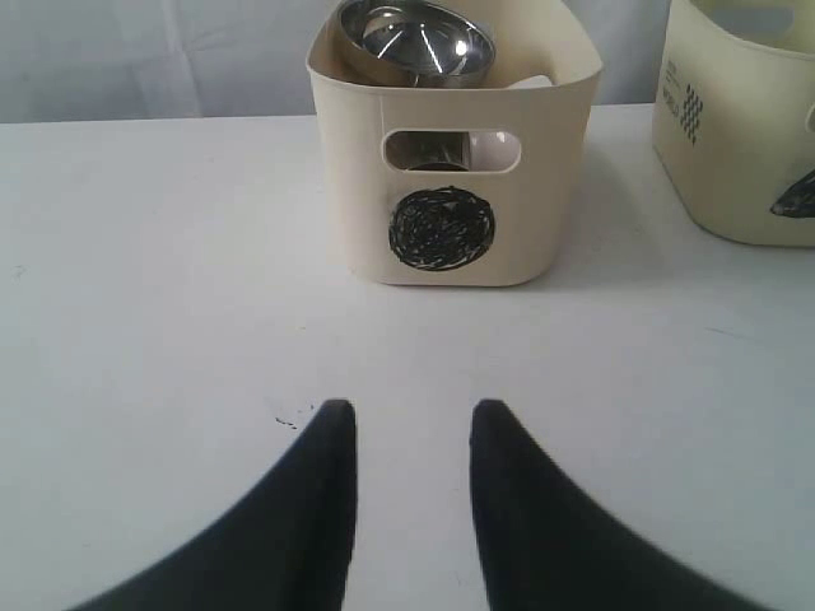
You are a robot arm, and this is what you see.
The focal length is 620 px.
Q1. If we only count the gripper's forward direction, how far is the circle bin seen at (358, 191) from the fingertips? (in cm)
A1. 26.3

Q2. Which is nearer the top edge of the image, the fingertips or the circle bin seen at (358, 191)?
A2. the circle bin seen at (358, 191)

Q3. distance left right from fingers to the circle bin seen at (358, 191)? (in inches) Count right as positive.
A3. -1.2

